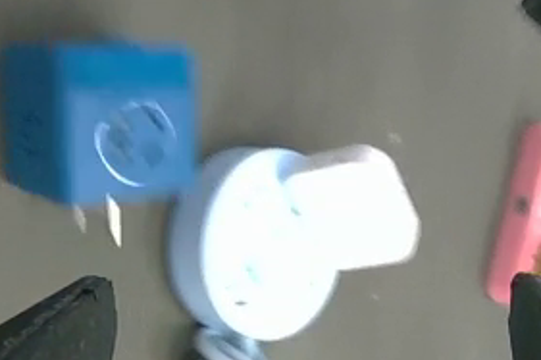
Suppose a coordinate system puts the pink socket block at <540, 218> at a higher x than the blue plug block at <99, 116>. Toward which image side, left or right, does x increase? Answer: Right.
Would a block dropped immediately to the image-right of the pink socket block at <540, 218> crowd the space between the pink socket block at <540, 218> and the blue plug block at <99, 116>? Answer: No.
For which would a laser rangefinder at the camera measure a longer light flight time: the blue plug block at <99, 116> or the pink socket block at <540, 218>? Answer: The pink socket block.
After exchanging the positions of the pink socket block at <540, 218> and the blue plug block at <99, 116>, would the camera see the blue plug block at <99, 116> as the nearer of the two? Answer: No.
